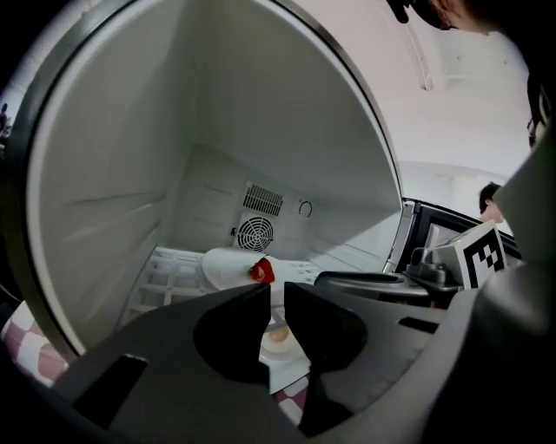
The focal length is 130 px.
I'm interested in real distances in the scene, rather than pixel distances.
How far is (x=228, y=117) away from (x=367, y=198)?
24.2cm

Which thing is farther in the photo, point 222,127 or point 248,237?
point 248,237

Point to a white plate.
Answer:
(228, 265)

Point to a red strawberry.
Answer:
(261, 270)

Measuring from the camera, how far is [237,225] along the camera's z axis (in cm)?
24.1

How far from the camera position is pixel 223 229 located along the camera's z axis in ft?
0.751

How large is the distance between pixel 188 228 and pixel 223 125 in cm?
16.7

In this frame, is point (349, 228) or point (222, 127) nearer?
point (222, 127)

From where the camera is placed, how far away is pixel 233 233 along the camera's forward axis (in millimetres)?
239

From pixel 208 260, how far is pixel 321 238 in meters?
0.266

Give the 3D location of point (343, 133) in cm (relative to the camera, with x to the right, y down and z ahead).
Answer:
(5.5, -7.4, 9.1)

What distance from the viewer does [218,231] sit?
0.736 ft

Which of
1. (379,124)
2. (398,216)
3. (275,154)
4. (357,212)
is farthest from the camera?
(357,212)

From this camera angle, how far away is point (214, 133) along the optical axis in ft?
0.483

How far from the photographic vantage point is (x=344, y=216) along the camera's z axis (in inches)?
11.59

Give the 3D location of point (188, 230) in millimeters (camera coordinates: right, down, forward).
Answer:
(-152, 16, 195)

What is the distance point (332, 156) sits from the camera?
0.132m

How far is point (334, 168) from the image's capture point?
0.157 meters

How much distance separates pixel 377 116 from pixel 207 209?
24.5 centimetres
